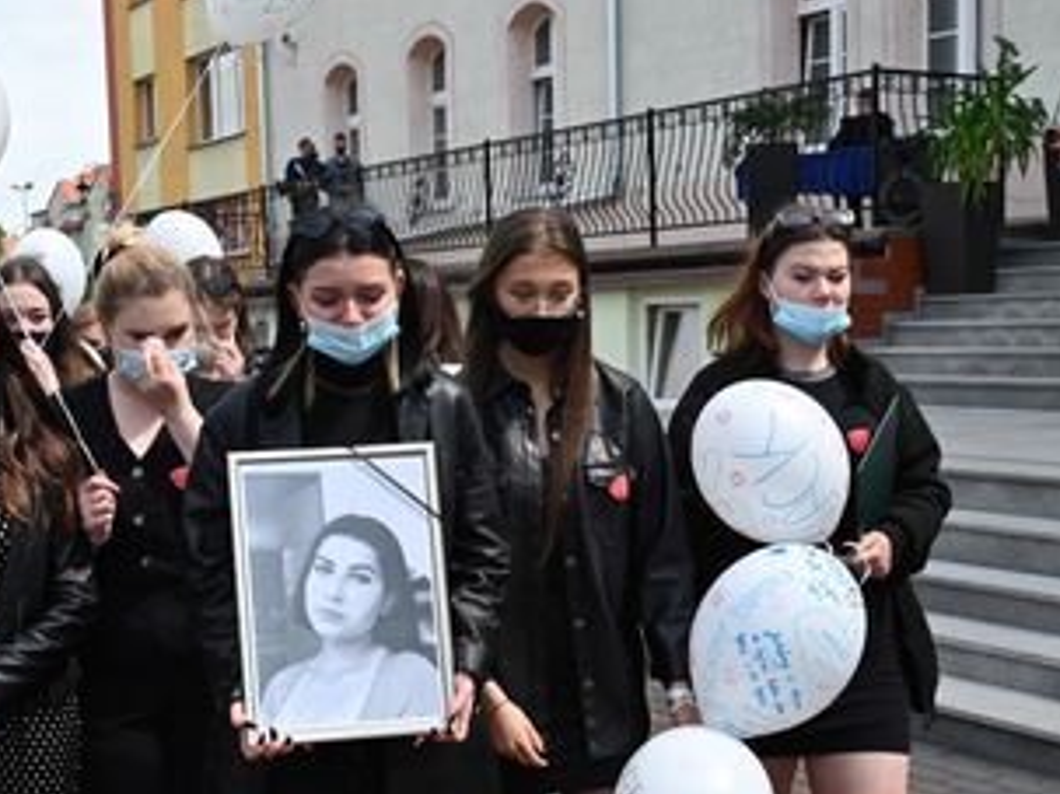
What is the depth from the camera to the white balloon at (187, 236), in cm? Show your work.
Edge pixels: (151, 217), (223, 258)
Actual size parallel to the image plane ≈ 33.9 cm
Apparent size = √((223 − 151)² + (258 − 217)²) = 83 px
Focal length ≈ 1690 px
Distance from the camera = focal length × actual size / apparent size = 1690 × 33.9 / 83 = 690.3 cm
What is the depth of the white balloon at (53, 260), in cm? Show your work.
Edge pixels: (20, 236), (79, 307)
Actual size parallel to the image plane ≈ 39.2 cm
Apparent size = √((79 − 20)² + (307 − 236)²) = 92 px
Distance from the camera = focal length × actual size / apparent size = 1690 × 39.2 / 92 = 720.1 cm
